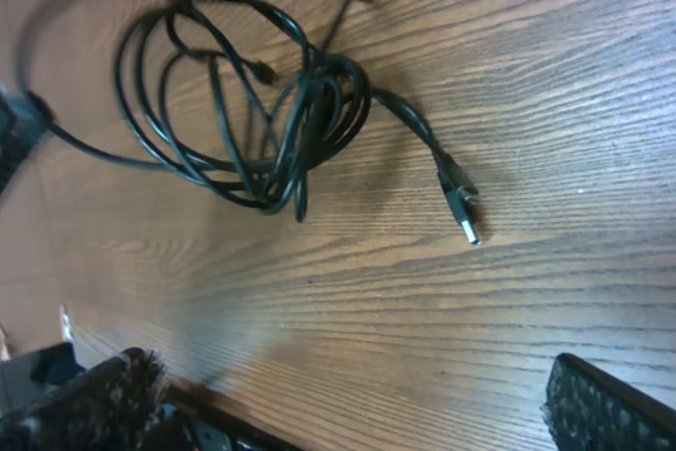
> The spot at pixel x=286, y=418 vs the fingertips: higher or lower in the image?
lower
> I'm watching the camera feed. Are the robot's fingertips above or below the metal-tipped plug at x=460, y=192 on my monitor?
below
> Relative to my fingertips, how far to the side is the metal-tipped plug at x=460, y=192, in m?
right by 0.058
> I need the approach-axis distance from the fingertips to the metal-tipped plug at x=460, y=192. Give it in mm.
151
